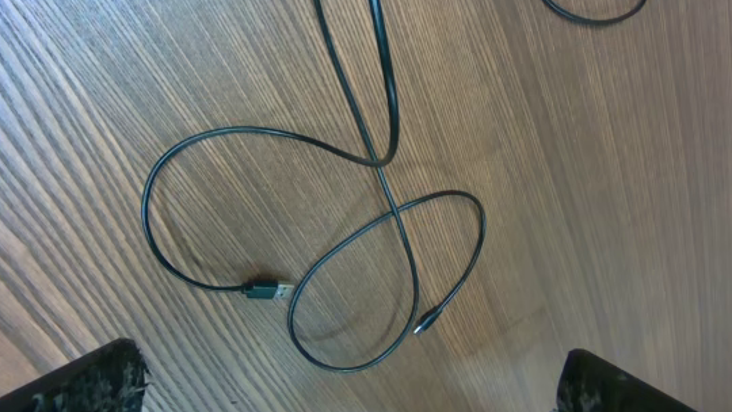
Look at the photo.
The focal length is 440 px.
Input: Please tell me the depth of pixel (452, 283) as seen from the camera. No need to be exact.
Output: 35 cm
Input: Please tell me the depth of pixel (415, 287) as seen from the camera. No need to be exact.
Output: 34 cm
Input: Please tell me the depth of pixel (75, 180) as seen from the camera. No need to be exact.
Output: 23 cm
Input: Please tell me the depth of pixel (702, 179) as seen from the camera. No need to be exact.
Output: 43 cm
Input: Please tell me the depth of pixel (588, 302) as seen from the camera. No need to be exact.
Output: 42 cm
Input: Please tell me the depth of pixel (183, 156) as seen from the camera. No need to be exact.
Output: 25 cm
